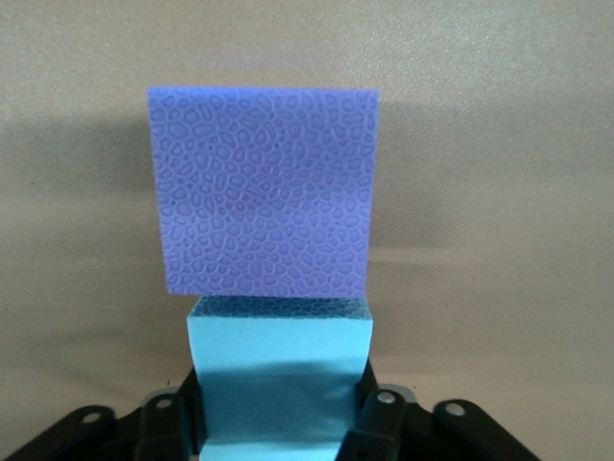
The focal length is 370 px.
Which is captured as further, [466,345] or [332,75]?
[466,345]

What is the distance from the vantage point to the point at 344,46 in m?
0.142

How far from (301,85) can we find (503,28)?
8.0cm

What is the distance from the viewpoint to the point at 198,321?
0.383ft

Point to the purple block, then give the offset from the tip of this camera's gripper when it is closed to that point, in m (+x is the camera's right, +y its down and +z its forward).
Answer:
[264, 190], offset (-0.001, -0.071, -0.065)

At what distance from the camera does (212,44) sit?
5.61 inches

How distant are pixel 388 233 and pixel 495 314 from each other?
69mm

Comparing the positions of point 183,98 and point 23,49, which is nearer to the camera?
point 183,98

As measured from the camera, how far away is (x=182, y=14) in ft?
0.457

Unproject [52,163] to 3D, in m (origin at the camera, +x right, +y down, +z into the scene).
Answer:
(-0.110, -0.029, 0.158)

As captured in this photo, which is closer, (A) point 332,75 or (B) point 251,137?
(B) point 251,137

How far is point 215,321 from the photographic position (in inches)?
4.60

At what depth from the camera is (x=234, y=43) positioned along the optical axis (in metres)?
0.142

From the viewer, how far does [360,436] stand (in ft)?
0.297

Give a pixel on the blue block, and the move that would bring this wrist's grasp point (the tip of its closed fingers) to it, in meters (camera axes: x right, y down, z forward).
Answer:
(280,379), offset (0.001, -0.010, -0.040)

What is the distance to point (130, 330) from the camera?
185 mm

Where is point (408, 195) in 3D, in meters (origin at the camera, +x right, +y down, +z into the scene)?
(0.043, -0.016, 0.162)

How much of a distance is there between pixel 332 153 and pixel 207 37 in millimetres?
84

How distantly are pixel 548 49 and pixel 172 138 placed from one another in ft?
0.472
